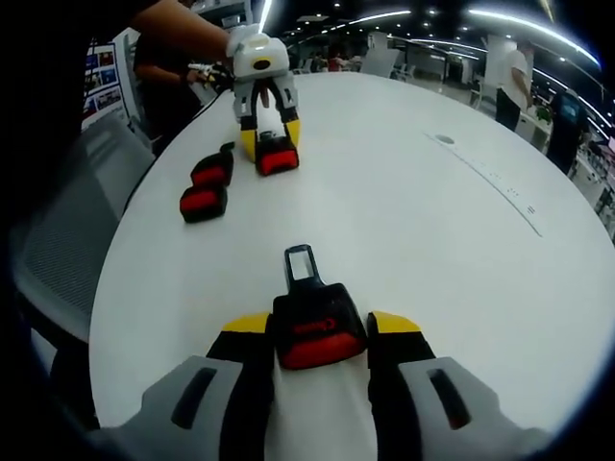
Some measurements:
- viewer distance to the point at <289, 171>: 25.7 cm.
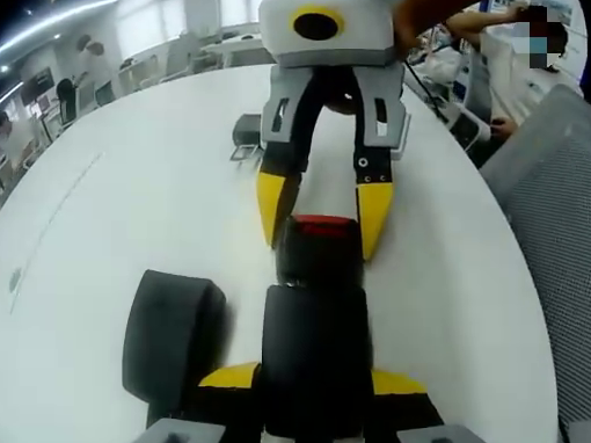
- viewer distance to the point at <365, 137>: 14.5 cm.
